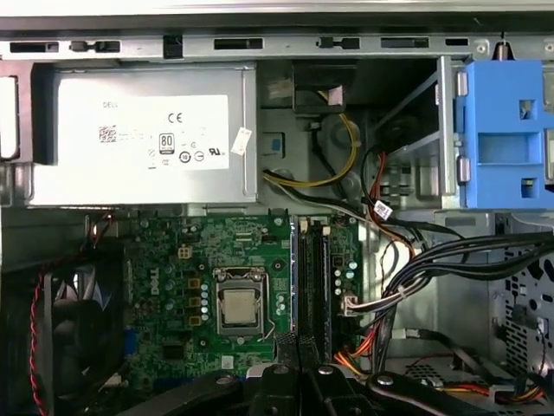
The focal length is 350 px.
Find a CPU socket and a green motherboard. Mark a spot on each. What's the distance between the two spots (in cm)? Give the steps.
CPU socket: at (239, 285), depth ≈ 33.2 cm
Green motherboard: at (209, 283), depth ≈ 33.6 cm
Difference in the image plane ≈ 3.0 cm
Depth difference = 33.6 − 33.2 = 0.4 cm
Total distance = √(difference in the image plane² + depth difference²) = √(3.0² + 0.4²) = 3.0 cm
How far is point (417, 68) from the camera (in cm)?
21.3
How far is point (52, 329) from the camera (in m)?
0.198
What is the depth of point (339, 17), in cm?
18.1
